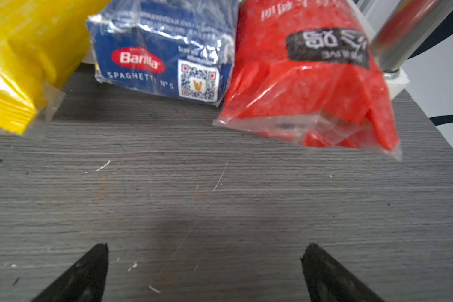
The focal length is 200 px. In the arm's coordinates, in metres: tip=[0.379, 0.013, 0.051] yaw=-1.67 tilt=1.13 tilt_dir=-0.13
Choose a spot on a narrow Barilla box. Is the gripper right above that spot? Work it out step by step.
Narrow Barilla box: pixel (170, 35)
Spot straight below the gripper: (201, 266)
Offset right in the image ~ -0.018 m
Offset up in the image ~ 0.068 m
Image right, in the arm's axes = (cos(yaw), sin(yaw)) = (cos(-1.67), sin(-1.67)) = (-0.099, -0.995)
Image up, in the arm's axes = (-sin(yaw), cos(yaw)) = (0.995, -0.099)
Move = offset right * image right + offset up * image up = -0.018 * (-0.099, -0.995) + 0.068 * (0.995, -0.099) = (0.069, 0.011) m
Goal = tip + move = (0.379, 0.013) + (0.069, 0.011) = (0.448, 0.024) m
Distance to move = sqrt(0.069**2 + 0.011**2) = 0.070 m
Lined up (within 0.02 m)? 0.070 >= 0.02, so no
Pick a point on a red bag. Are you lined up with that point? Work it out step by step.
Red bag: pixel (306, 65)
Spot straight below the gripper: (201, 266)
Offset right in the image ~ 0.036 m
Offset up in the image ~ 0.051 m
Image right, in the arm's axes = (cos(yaw), sin(yaw)) = (cos(-1.67), sin(-1.67)) = (-0.099, -0.995)
Image up, in the arm's axes = (-sin(yaw), cos(yaw)) = (0.995, -0.099)
Move = offset right * image right + offset up * image up = 0.036 * (-0.099, -0.995) + 0.051 * (0.995, -0.099) = (0.047, -0.041) m
Goal = tip + move = (0.379, 0.013) + (0.047, -0.041) = (0.426, -0.028) m
Distance to move = sqrt(0.047**2 + (-0.041)**2) = 0.062 m
Lined up (within 0.02 m)? 0.062 >= 0.02, so no
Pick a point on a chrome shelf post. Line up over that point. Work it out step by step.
Chrome shelf post: pixel (418, 13)
Spot straight below the gripper: (201, 266)
Offset right in the image ~ 0.122 m
Offset up in the image ~ 0.107 m
Image right, in the arm's axes = (cos(yaw), sin(yaw)) = (cos(-1.67), sin(-1.67)) = (-0.099, -0.995)
Image up, in the arm's axes = (-sin(yaw), cos(yaw)) = (0.995, -0.099)
Move = offset right * image right + offset up * image up = 0.122 * (-0.099, -0.995) + 0.107 * (0.995, -0.099) = (0.094, -0.132) m
Goal = tip + move = (0.379, 0.013) + (0.094, -0.132) = (0.473, -0.119) m
Distance to move = sqrt(0.094**2 + (-0.132)**2) = 0.162 m
Lined up before moving (within 0.02 m)? 0.162 >= 0.02, so no
